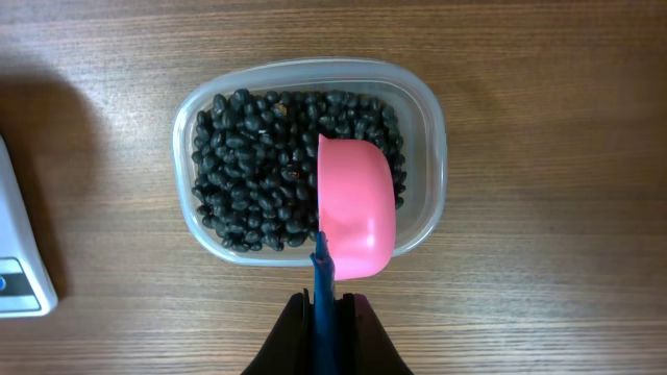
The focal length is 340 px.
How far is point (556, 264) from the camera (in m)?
0.281
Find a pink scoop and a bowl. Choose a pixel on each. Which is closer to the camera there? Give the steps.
Pink scoop: pixel (355, 186), depth ≈ 14.9 cm
Bowl: pixel (362, 76), depth ≈ 18.8 cm
Depths: 14.9 < 18.8
Closer: pink scoop
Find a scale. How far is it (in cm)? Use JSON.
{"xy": [28, 298], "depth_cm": 29.5}
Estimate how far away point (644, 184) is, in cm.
26.3
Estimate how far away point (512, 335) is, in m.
0.298
